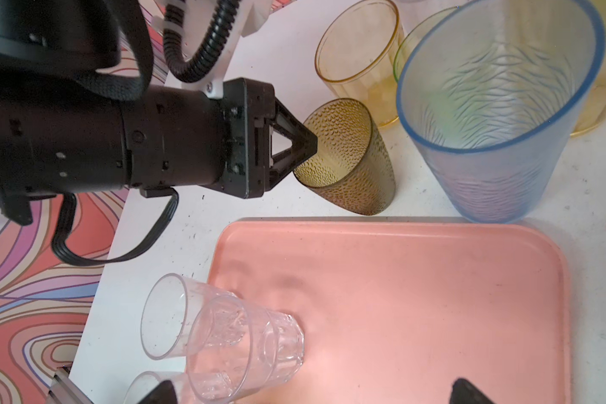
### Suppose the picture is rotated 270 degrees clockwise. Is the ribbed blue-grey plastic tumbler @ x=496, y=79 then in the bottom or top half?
Top

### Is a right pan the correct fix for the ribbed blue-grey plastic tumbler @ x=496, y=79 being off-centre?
Yes

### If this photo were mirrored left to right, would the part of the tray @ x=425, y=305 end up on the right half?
No

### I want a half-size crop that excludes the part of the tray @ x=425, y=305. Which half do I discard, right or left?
Right

